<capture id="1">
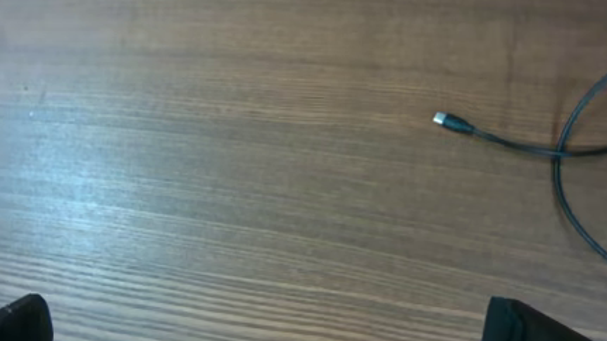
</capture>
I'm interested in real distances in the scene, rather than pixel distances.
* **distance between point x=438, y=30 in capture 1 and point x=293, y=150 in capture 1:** 14.8 cm
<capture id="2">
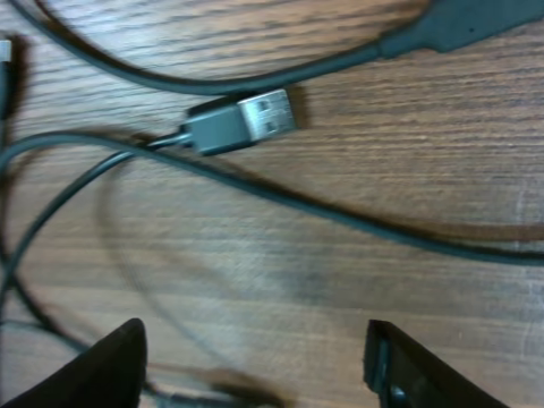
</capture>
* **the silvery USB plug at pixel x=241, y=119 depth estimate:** 10.1 cm
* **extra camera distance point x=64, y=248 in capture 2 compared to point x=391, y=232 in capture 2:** 3.9 cm
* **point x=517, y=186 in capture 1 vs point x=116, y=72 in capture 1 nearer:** Point x=517, y=186 in capture 1
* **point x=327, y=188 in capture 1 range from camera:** 33.2 cm
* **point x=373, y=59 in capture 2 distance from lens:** 9.1 cm
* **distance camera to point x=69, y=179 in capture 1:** 35.3 cm
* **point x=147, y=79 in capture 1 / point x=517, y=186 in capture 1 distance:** 29.4 cm
